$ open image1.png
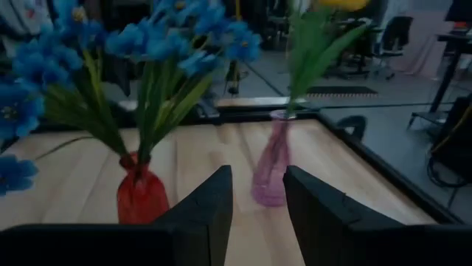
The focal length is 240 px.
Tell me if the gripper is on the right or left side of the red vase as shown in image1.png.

right

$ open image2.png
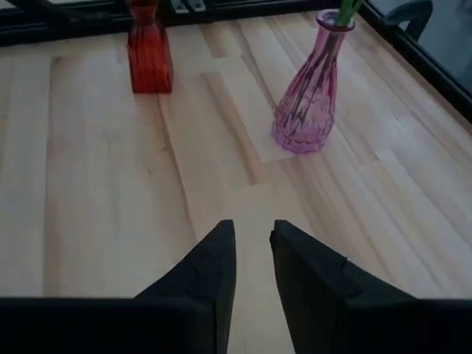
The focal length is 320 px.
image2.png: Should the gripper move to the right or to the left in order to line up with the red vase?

left

